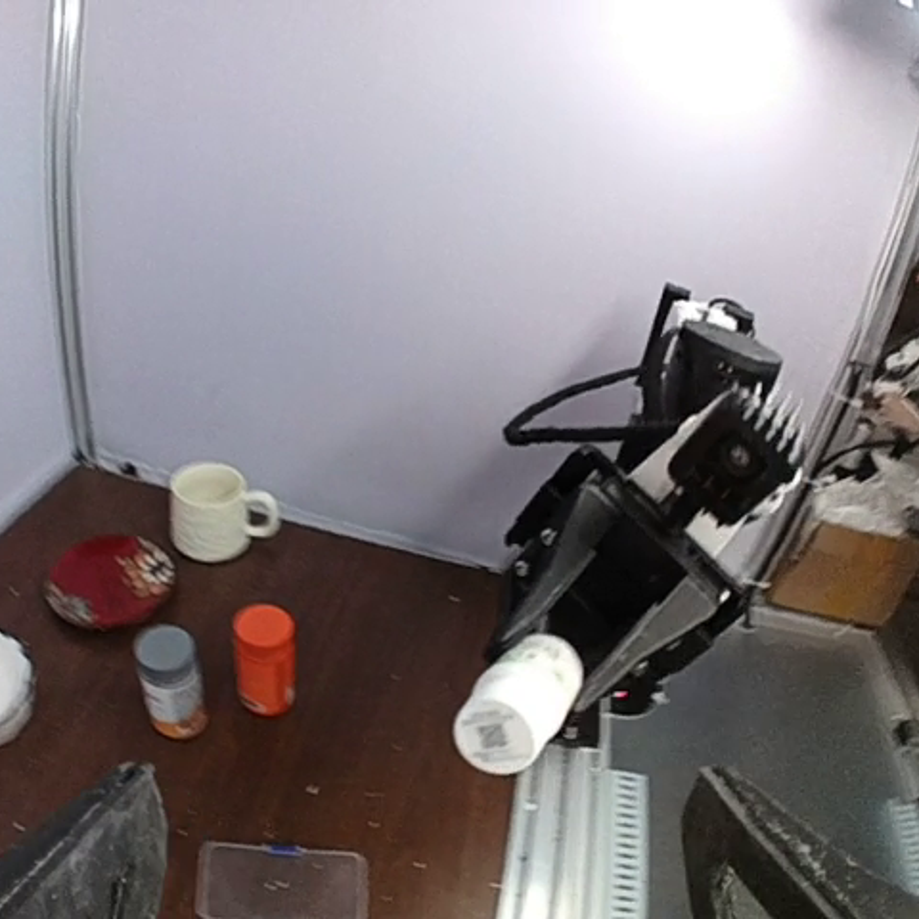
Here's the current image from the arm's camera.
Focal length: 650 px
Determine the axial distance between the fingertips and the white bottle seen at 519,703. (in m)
Roughly 0.067 metres ahead of the tips.
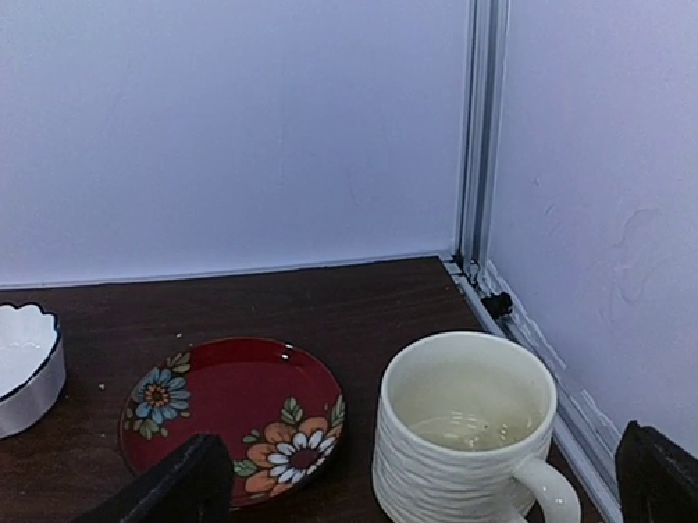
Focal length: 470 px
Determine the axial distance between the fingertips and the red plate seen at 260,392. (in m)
Roughly 0.169 metres ahead of the tips.
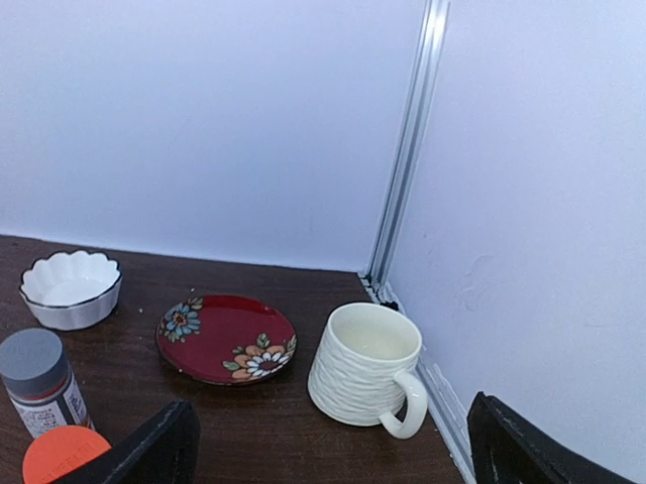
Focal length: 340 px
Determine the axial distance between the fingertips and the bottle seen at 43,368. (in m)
Roughly 0.040 metres ahead of the tips.
